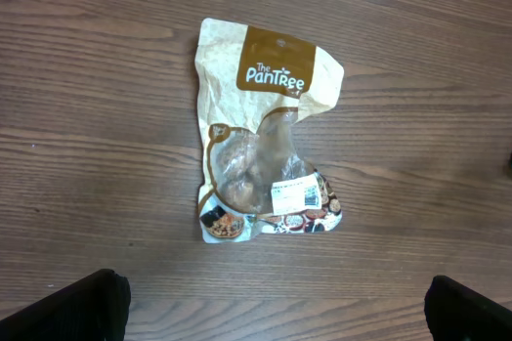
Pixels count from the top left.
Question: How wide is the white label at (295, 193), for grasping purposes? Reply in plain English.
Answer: The physical width of the white label at (295, 193) comes out to 31 millimetres.

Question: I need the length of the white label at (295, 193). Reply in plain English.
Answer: The length of the white label at (295, 193) is about 47 millimetres.

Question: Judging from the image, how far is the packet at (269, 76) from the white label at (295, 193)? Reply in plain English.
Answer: The estimated distance from the white label at (295, 193) to the packet at (269, 76) is 112 millimetres.

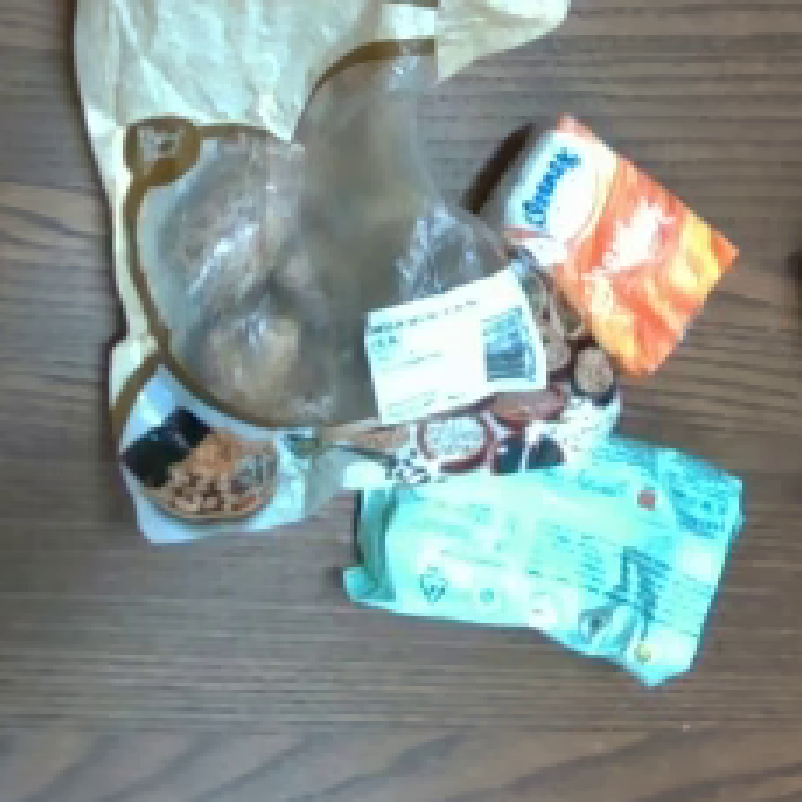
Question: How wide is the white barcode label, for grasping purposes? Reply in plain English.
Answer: The physical width of the white barcode label comes out to 31 millimetres.

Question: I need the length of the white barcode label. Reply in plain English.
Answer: The length of the white barcode label is about 45 millimetres.

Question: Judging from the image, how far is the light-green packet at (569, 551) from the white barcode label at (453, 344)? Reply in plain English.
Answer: The estimated distance from the white barcode label at (453, 344) to the light-green packet at (569, 551) is 83 millimetres.

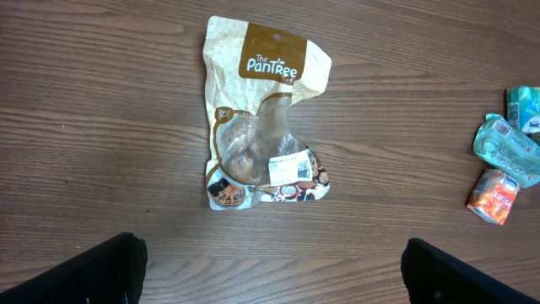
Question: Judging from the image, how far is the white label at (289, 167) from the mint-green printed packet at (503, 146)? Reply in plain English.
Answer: The estimated distance from the mint-green printed packet at (503, 146) to the white label at (289, 167) is 368 millimetres.

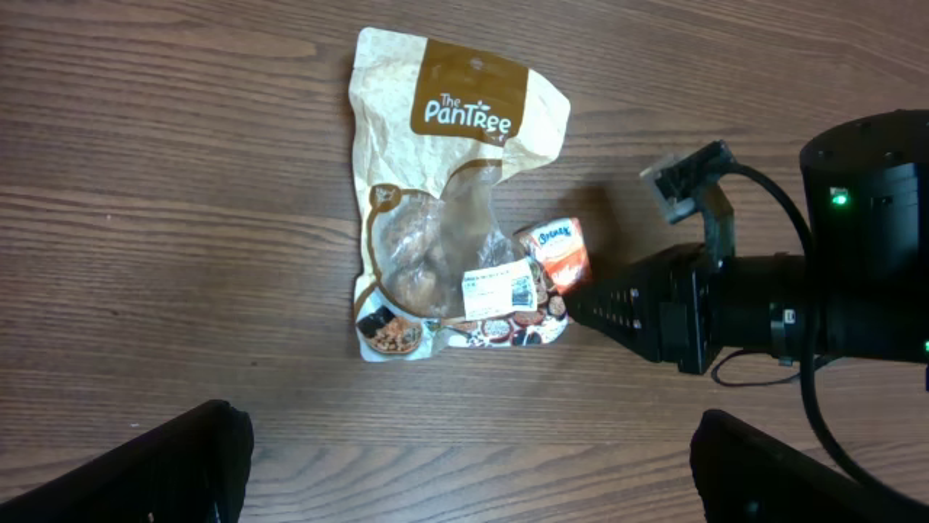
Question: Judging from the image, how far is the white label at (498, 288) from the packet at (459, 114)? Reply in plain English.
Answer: The estimated distance from the packet at (459, 114) to the white label at (498, 288) is 112 millimetres.

